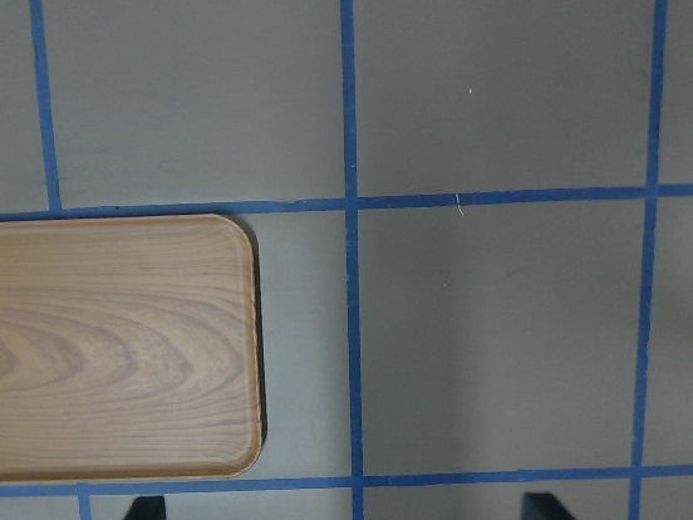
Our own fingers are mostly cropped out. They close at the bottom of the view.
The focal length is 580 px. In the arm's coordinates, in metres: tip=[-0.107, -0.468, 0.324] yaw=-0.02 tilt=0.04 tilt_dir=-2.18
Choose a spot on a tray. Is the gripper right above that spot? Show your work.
Tray: pixel (79, 347)
Where the gripper would land: (318, 313)
Error right in the picture ≈ -0.203 m
Error up in the picture ≈ -0.028 m
Picture right, in the arm's axes = (cos(yaw), sin(yaw)) = (cos(-0.02), sin(-0.02)) = (1.000, -0.020)
Picture up, in the arm's axes = (-sin(yaw), cos(yaw)) = (0.020, 1.000)
Move = error right × picture right + error up × picture up = -0.203 × (1.000, -0.020) + (-0.028) × (0.020, 1.000) = (-0.204, -0.024) m
Target = tip + move = (-0.107, -0.468) + (-0.204, -0.024) = (-0.311, -0.492) m
Length of the move = √((-0.204)² + (-0.024)²) = 0.205 m
Lined up (within 0.02 m)? 0.205 ≥ 0.02, so no
